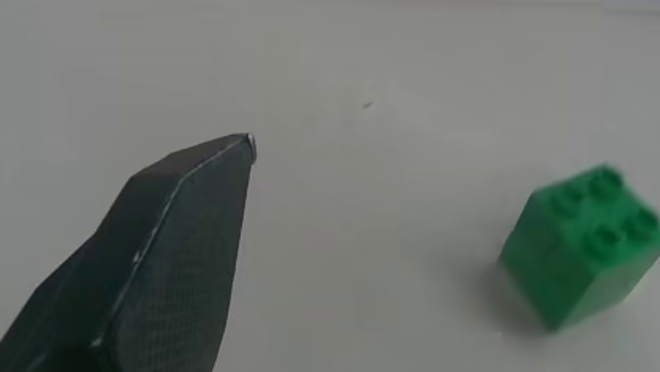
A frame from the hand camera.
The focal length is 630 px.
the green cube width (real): 0.041 m
